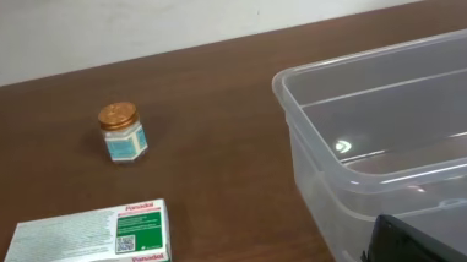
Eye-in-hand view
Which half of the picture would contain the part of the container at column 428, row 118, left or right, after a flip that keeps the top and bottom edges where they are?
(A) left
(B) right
A
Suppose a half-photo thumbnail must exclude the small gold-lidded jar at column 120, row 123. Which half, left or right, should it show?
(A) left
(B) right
B
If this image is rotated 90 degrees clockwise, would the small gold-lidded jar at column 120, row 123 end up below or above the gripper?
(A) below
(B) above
B
